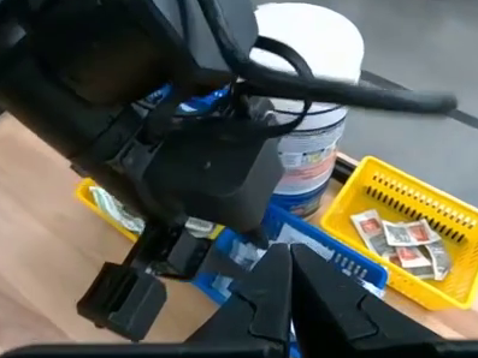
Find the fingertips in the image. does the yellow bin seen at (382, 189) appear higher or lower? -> higher
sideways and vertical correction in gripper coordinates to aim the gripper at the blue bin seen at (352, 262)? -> right by 0.080 metres, then down by 0.140 metres
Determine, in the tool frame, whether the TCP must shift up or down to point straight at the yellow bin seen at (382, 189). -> down
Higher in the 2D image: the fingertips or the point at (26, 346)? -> the fingertips
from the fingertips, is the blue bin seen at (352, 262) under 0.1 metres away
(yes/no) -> no
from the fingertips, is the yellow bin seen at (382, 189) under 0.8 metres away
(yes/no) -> yes
